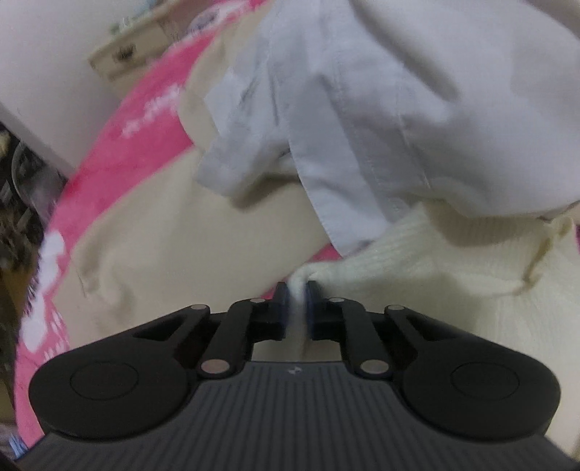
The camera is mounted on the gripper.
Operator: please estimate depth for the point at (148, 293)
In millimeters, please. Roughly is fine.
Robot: 173
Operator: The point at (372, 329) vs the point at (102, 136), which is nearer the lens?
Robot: point at (372, 329)
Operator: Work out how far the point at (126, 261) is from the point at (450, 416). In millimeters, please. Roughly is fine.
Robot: 225
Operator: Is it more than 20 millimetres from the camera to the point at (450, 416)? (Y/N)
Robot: Y
